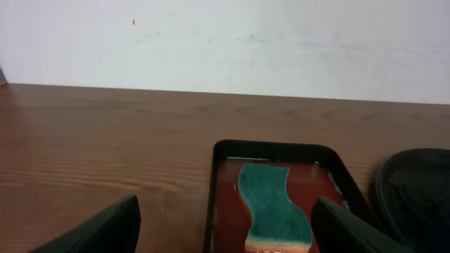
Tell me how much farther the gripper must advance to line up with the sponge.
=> 96 mm along the approach axis.
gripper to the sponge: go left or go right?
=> Right, no doubt.
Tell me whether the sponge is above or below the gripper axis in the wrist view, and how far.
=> 133 mm down in the wrist view.
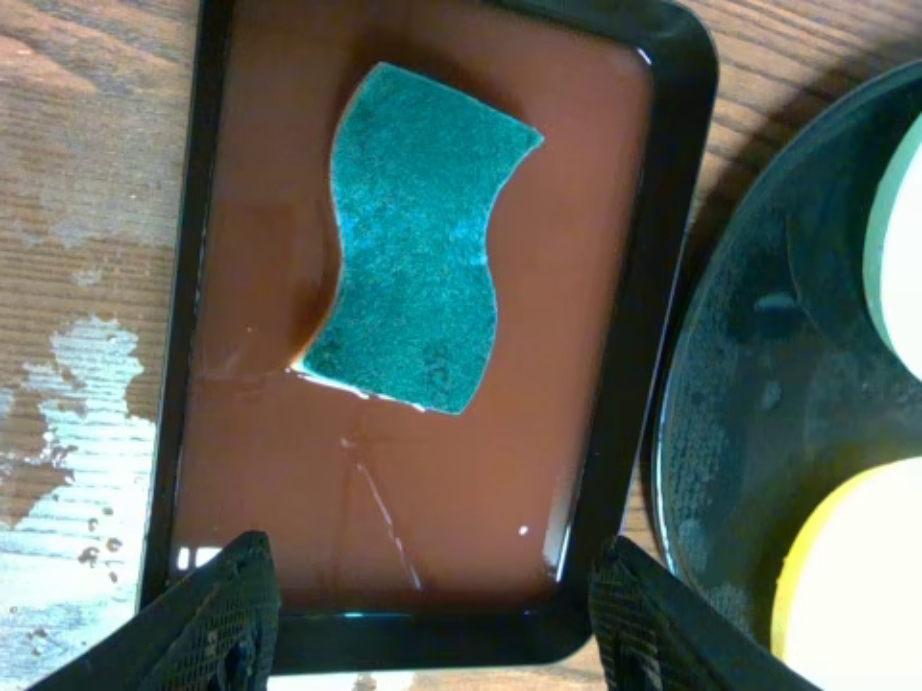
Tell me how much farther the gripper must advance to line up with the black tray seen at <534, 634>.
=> 126 mm along the approach axis.
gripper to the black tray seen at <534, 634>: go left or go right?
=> Right, no doubt.
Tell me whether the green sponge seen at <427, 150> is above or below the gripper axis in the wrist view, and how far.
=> 37 mm up in the wrist view.
